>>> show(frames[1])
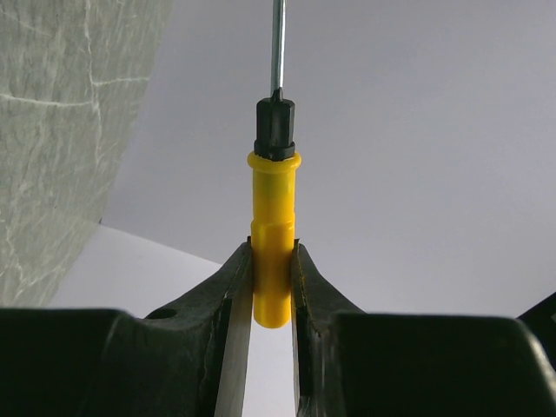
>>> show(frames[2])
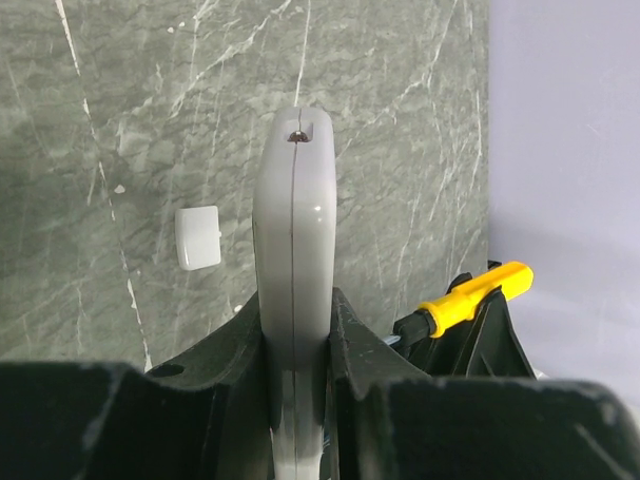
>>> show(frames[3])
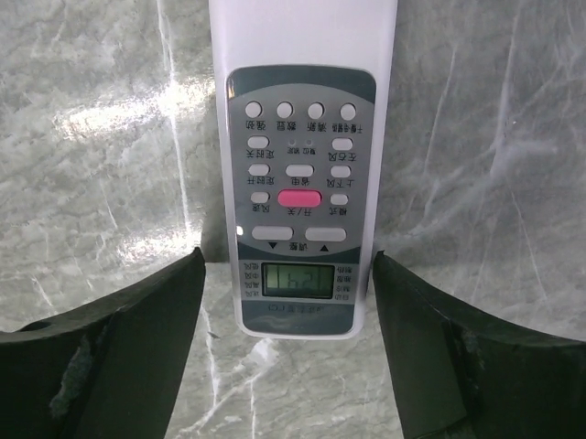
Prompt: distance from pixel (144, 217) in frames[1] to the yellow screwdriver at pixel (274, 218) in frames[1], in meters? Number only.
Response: 0.737

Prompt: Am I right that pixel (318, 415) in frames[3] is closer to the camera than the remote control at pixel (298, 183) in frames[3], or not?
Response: no

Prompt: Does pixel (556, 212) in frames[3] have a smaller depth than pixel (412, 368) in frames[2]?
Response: no

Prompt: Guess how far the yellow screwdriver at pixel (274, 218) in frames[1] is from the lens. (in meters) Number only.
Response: 0.125

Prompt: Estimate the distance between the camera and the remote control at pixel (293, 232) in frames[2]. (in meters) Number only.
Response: 0.079

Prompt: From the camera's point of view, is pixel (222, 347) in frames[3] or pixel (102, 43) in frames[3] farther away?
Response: pixel (222, 347) in frames[3]

